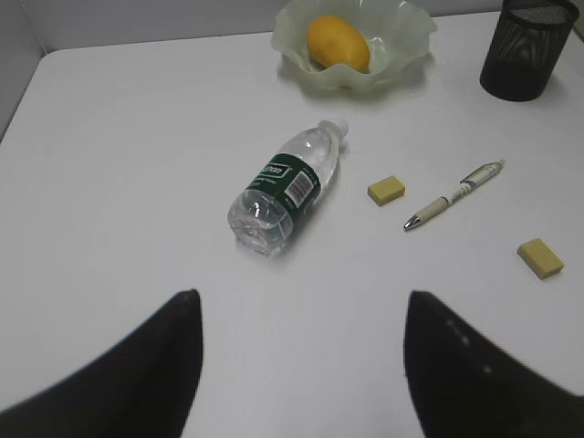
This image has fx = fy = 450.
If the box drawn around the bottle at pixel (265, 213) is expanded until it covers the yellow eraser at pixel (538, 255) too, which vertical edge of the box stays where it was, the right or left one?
left
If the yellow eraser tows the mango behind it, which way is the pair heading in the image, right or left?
right
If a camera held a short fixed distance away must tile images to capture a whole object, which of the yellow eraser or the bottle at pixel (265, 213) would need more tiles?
the bottle
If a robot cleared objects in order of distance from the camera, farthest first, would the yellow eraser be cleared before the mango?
no
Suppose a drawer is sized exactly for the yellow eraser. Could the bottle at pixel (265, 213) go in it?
no
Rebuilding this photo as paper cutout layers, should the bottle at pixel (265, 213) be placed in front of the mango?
yes
